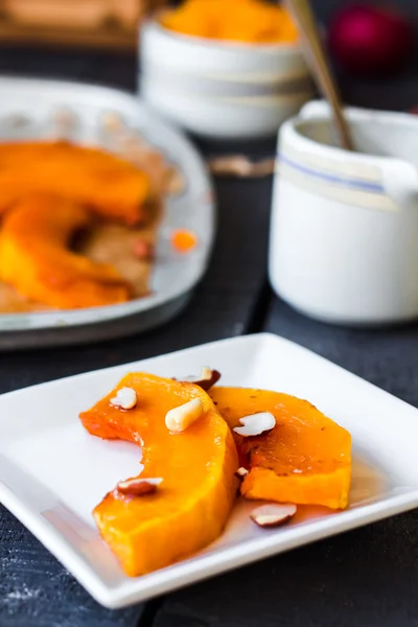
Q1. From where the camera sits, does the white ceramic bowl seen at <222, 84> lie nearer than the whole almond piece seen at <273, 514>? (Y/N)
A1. N

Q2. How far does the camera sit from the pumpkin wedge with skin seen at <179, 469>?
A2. It's 54.6 cm away.

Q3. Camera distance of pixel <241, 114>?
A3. The depth is 109.6 cm.

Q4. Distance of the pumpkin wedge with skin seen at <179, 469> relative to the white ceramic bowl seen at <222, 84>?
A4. It comes to 57.9 cm.

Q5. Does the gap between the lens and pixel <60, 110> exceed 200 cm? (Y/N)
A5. N

